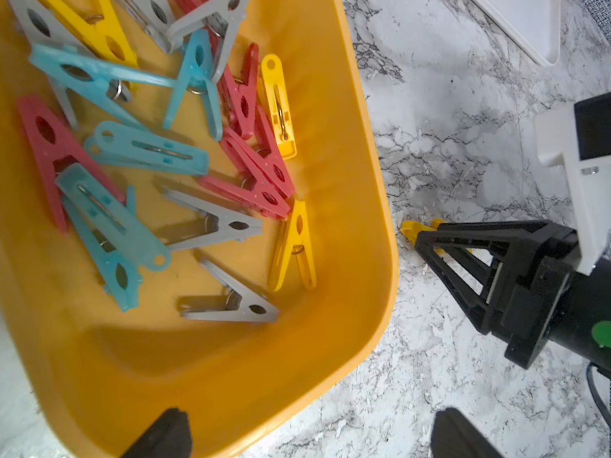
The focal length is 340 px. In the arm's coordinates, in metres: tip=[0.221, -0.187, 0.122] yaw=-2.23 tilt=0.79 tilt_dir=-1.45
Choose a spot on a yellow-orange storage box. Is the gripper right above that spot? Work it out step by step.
Yellow-orange storage box: pixel (229, 395)
Going straight down, the gripper lands at: (186, 341)
Error right in the image ≈ 0.011 m
Error up in the image ≈ -0.019 m
Image right, in the arm's axes = (cos(yaw), sin(yaw)) = (cos(-2.23), sin(-2.23)) = (-0.612, -0.790)
Image up, in the arm's axes = (-sin(yaw), cos(yaw)) = (0.790, -0.612)
Move = error right × image right + error up × image up = 0.011 × (-0.612, -0.790) + (-0.019) × (0.790, -0.612) = (-0.022, 0.003) m
Target = tip + move = (0.221, -0.187) + (-0.022, 0.003) = (0.199, -0.184) m
Length of the move = √((-0.022)² + 0.003²) = 0.022 m
Lined up (within 0.02 m)? 0.022 ≥ 0.02, so no
